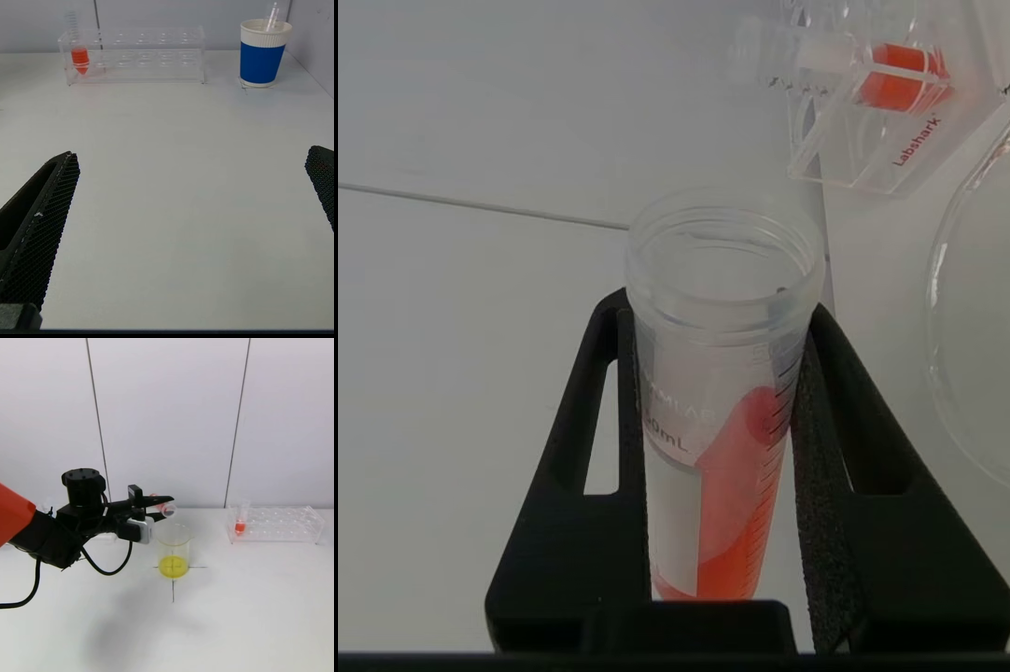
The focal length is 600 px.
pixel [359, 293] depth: 381 millimeters
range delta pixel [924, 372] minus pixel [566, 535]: 279 millimeters
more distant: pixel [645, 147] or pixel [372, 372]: Pixel [645, 147]
